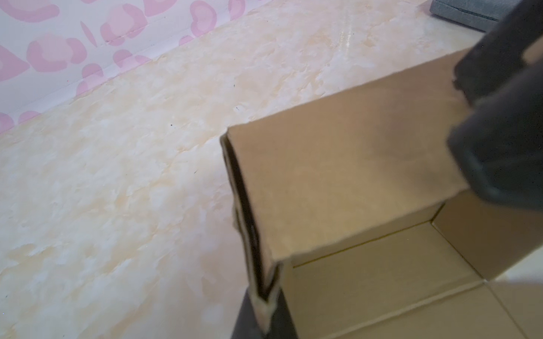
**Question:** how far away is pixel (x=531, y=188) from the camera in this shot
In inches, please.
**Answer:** Around 1.7 in.

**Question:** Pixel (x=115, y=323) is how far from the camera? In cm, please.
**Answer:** Around 19.7 cm.

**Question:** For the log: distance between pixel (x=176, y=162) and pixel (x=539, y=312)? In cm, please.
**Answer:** Around 31.6 cm.

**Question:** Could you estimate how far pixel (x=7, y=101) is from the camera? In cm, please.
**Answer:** Around 36.1 cm.

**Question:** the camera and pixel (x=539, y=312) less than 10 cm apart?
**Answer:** No.

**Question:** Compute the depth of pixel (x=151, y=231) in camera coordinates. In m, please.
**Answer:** Around 0.238 m.

